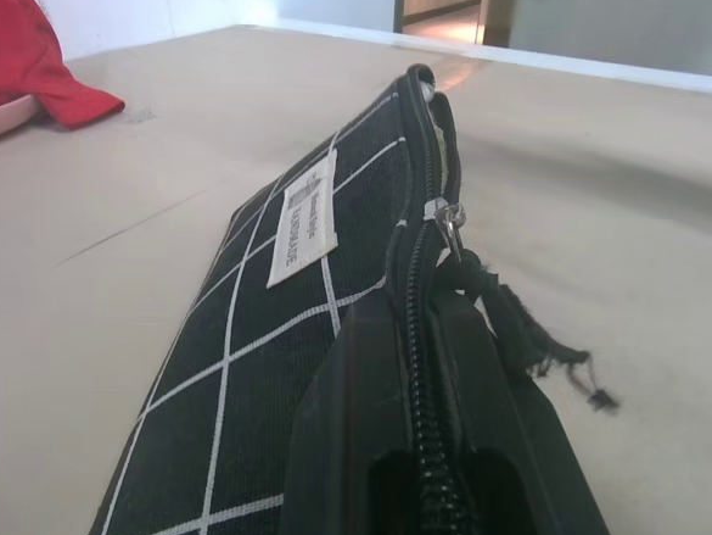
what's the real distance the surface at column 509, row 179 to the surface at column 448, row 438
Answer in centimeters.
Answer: 28.3
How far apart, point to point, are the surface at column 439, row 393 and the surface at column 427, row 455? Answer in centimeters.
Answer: 0.9
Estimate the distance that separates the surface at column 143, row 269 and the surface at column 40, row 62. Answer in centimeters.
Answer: 29.0
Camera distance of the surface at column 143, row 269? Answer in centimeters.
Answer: 24.4
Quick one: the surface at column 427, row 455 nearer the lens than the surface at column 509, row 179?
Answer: Yes.
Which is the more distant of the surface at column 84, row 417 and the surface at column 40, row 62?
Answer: surface at column 40, row 62
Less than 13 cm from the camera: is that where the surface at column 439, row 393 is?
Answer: Yes.
